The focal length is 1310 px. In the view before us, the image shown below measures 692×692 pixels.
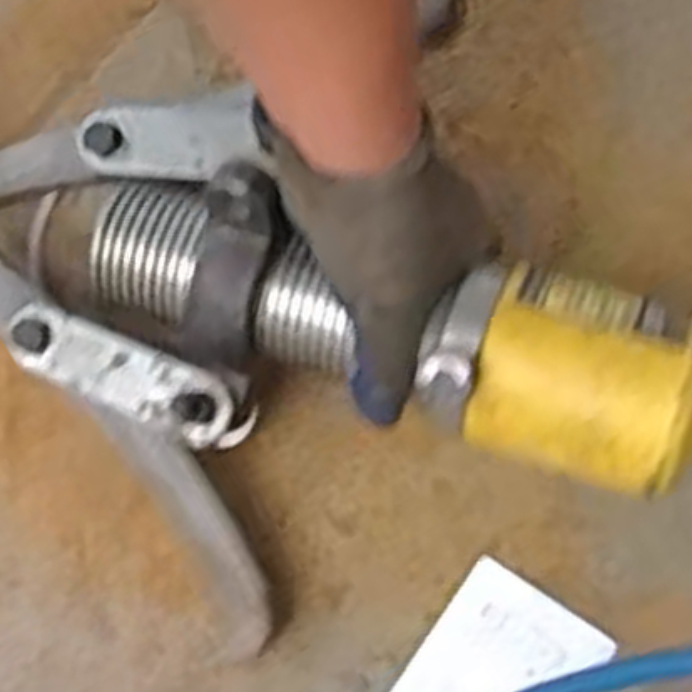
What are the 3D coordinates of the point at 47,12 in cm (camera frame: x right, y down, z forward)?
(-17.5, -19.5, 77.2)

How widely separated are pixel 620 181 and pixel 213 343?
0.25 meters

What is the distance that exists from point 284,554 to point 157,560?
0.218ft

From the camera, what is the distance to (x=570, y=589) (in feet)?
2.15

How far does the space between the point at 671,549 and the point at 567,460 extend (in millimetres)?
114

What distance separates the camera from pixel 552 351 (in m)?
0.57

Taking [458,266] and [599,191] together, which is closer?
[458,266]

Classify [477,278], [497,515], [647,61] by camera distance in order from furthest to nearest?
[647,61] > [497,515] > [477,278]

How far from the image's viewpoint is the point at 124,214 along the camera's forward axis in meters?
0.65

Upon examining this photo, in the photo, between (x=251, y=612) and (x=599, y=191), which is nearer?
(x=251, y=612)

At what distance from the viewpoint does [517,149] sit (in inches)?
28.63

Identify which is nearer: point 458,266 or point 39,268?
point 458,266

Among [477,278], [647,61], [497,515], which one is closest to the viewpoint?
[477,278]

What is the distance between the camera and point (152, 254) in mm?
647

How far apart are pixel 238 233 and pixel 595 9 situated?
27.7 centimetres

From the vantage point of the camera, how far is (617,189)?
2.329 feet

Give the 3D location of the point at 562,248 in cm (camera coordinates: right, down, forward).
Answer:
(11.8, -5.3, 71.2)

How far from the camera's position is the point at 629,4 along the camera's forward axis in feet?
2.43

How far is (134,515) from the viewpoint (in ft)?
2.24

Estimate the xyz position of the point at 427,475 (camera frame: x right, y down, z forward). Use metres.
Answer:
(0.042, 0.066, 0.670)

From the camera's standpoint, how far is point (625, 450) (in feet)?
1.84

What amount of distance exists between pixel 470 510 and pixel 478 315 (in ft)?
0.43

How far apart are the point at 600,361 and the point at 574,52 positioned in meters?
0.24
